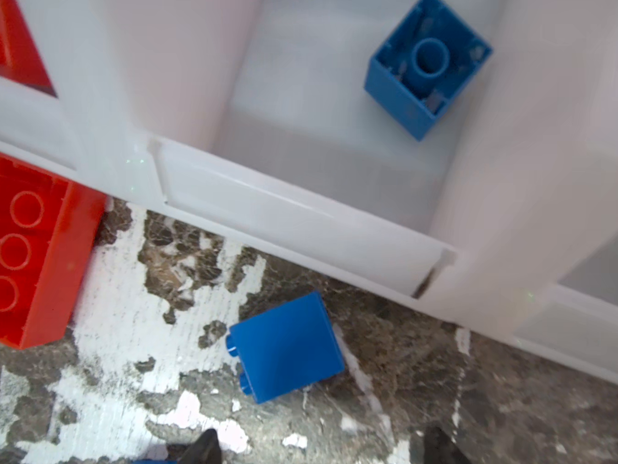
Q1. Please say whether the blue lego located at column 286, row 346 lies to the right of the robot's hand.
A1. no

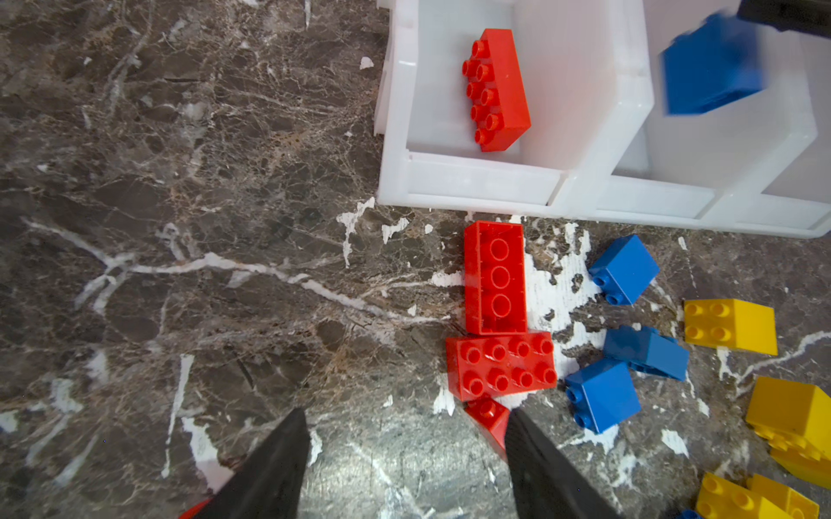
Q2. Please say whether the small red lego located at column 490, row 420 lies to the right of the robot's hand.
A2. yes

